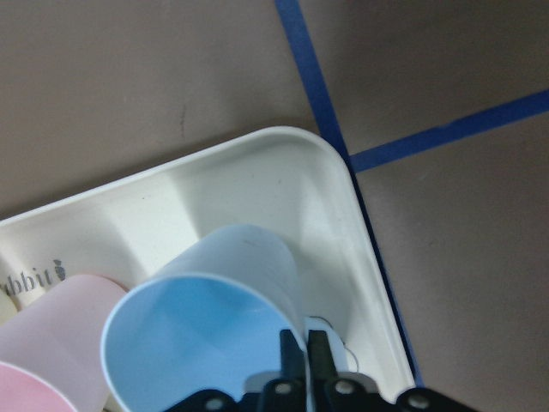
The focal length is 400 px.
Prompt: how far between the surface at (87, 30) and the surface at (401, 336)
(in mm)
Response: 248

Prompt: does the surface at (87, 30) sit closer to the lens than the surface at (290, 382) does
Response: no

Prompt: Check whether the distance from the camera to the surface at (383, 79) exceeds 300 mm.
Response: no

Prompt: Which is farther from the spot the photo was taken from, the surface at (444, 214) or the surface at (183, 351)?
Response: surface at (444, 214)

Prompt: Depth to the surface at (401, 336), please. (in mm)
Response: 253

